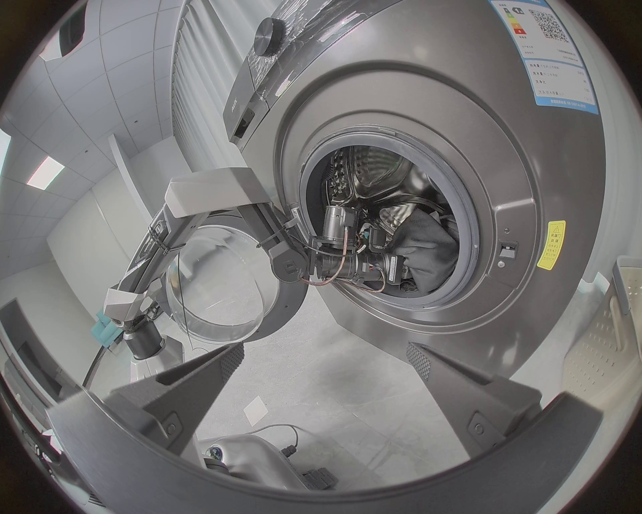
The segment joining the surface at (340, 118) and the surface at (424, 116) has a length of 10.1cm.
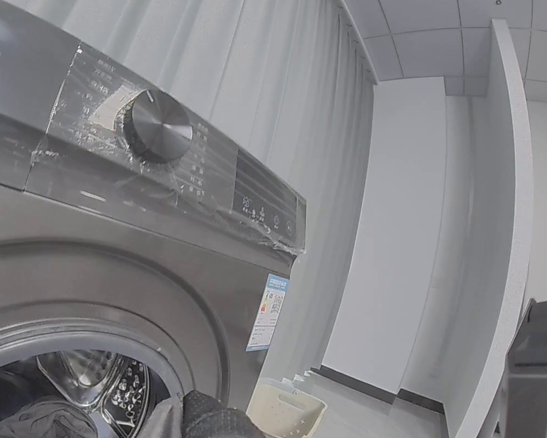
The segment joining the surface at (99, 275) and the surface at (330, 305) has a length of 229.7cm.
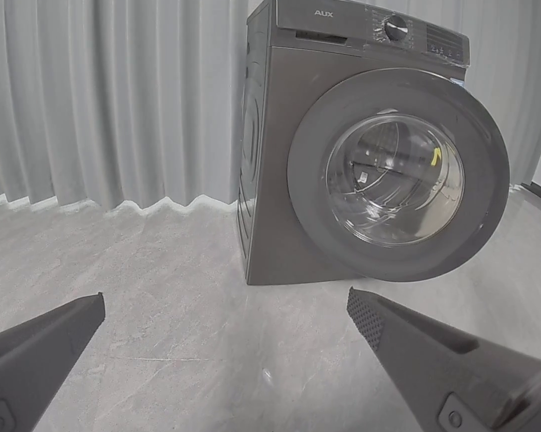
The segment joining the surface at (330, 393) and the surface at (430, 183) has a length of 65.4cm.
